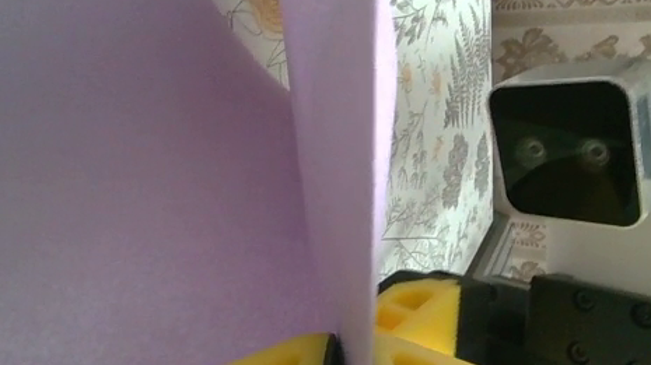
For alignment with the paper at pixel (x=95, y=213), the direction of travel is left.
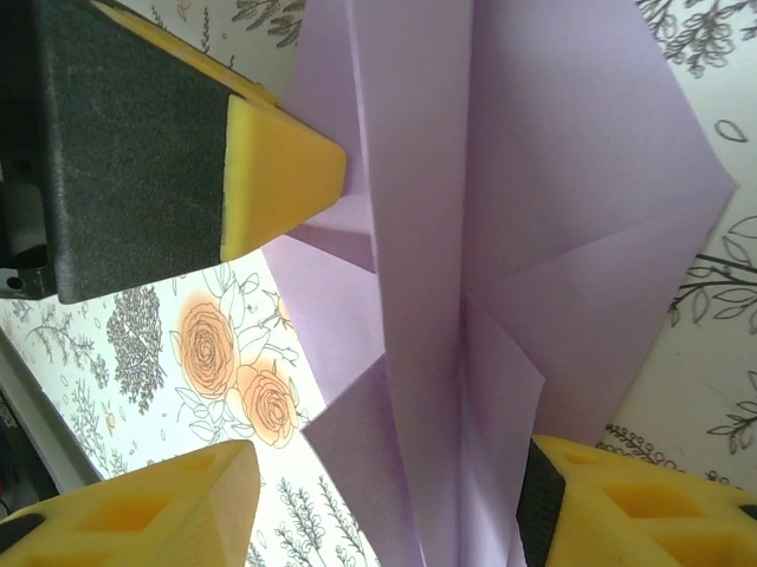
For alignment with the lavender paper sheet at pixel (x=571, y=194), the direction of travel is right.
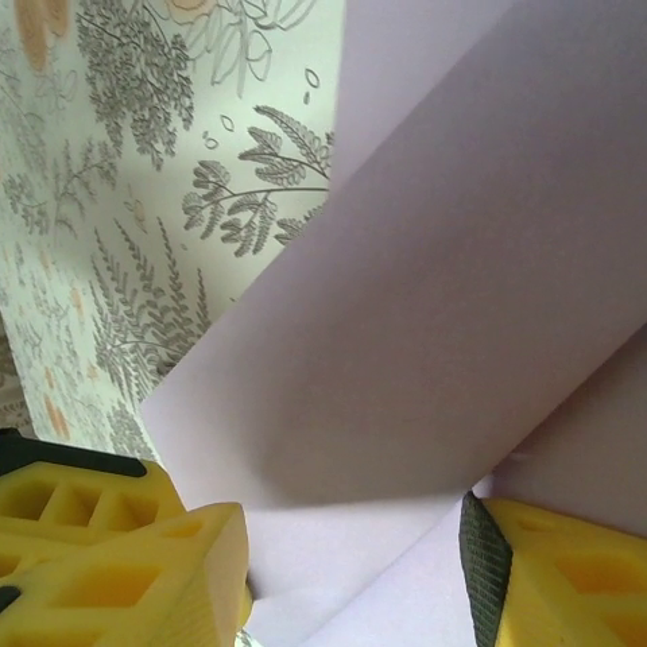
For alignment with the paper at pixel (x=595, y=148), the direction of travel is right.
